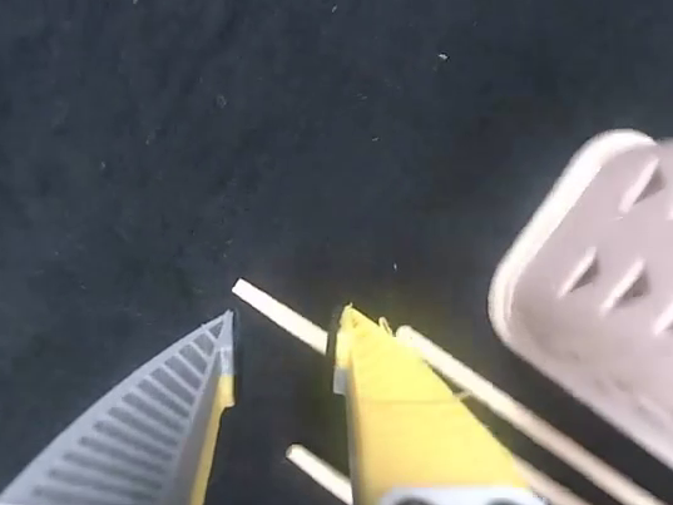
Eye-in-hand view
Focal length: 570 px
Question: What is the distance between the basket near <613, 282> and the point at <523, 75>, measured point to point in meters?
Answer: Approximately 0.063 m.

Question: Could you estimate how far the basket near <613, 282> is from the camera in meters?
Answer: Approximately 0.137 m.

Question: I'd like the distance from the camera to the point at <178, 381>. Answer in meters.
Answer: Approximately 0.106 m.

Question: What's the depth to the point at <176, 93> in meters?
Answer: Approximately 0.146 m.

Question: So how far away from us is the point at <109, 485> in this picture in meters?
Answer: Approximately 0.079 m.

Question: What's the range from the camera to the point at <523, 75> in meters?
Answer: Approximately 0.163 m.

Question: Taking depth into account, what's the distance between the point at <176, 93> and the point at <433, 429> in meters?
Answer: Approximately 0.104 m.

